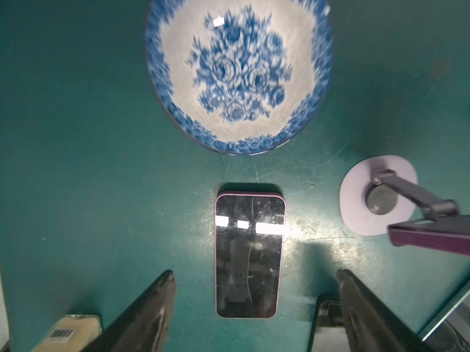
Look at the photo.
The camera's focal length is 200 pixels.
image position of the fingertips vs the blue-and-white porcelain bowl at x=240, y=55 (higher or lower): lower
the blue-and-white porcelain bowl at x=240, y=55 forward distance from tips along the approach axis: 128 mm
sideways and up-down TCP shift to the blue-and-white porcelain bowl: left 13 mm, then up 92 mm
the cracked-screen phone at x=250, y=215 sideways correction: left 6 mm
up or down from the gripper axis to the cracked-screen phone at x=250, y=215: down
